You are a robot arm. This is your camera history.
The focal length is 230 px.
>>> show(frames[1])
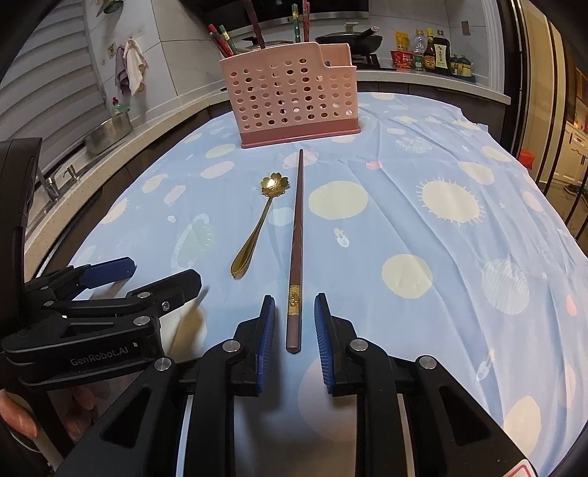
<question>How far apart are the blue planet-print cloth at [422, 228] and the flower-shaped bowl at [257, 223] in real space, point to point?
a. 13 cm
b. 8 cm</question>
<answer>a</answer>
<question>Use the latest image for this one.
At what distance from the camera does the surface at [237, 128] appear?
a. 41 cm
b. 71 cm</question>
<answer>a</answer>
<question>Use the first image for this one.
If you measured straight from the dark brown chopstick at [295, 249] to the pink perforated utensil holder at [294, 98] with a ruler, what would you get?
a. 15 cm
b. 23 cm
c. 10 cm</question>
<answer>b</answer>
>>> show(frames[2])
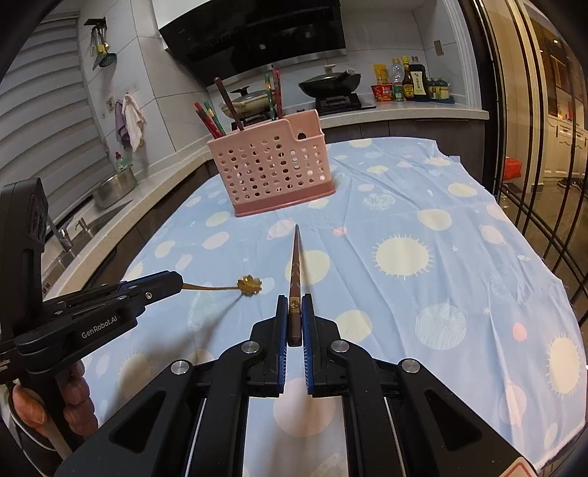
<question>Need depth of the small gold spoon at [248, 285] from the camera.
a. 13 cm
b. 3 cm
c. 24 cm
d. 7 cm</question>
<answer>c</answer>
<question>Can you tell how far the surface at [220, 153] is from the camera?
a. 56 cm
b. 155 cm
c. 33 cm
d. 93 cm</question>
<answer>c</answer>
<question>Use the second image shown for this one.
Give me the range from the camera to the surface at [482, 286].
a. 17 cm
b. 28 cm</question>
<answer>a</answer>
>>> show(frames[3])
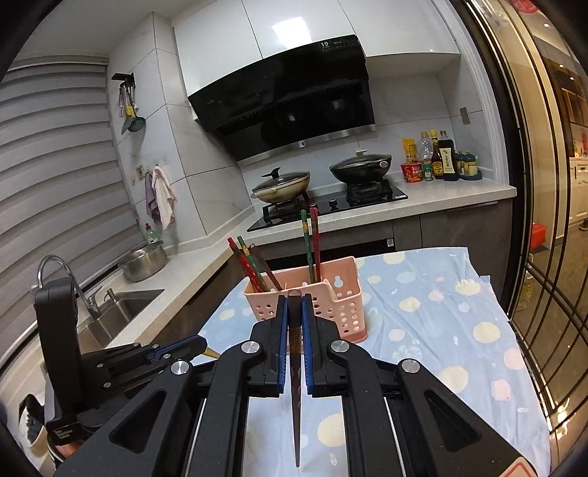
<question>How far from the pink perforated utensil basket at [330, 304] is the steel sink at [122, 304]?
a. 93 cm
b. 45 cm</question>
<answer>a</answer>
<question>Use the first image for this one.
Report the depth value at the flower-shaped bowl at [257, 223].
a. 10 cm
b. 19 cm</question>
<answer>b</answer>
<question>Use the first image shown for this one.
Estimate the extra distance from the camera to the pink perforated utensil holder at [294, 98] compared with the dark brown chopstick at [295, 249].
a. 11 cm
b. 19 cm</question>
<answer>a</answer>
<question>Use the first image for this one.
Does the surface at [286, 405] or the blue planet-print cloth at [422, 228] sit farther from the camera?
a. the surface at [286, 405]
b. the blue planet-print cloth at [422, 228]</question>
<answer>b</answer>
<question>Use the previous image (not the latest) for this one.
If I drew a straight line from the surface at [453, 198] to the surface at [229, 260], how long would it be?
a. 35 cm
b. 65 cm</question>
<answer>a</answer>
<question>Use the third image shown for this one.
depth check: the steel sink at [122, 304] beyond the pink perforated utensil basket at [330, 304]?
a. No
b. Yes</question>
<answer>b</answer>
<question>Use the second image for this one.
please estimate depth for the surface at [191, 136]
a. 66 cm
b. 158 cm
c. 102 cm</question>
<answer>c</answer>
